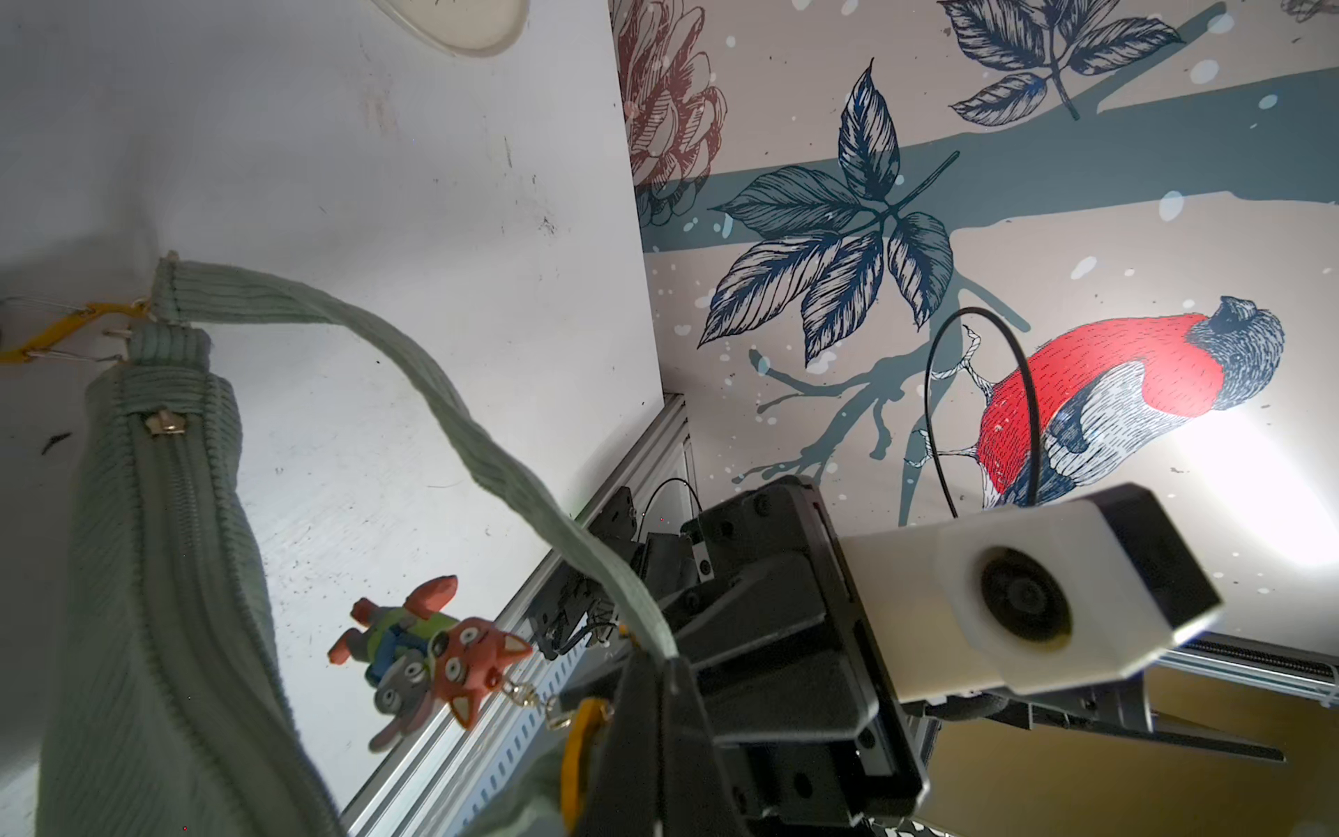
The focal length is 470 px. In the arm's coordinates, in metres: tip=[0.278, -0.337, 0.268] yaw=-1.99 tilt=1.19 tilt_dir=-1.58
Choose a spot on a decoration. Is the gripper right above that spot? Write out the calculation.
Decoration: at (427, 651)
Going straight down, the gripper lands at: (110, 515)
Error right in the picture ~ 0.006 m
Error up in the picture ~ -0.017 m
Picture right, in the arm's axes = (cos(yaw), sin(yaw)) = (cos(-1.99), sin(-1.99)) = (-0.407, -0.913)
Picture up, in the arm's axes = (-sin(yaw), cos(yaw)) = (0.913, -0.407)
Move = error right * picture right + error up * picture up = 0.006 * (-0.407, -0.913) + (-0.017) * (0.913, -0.407) = (-0.018, 0.001) m
Goal = tip + move = (0.278, -0.337) + (-0.018, 0.001) = (0.260, -0.336) m
Length of the move = sqrt((-0.018)**2 + 0.001**2) = 0.018 m
Lined up (within 0.02 m)? 0.018 < 0.02, so yes
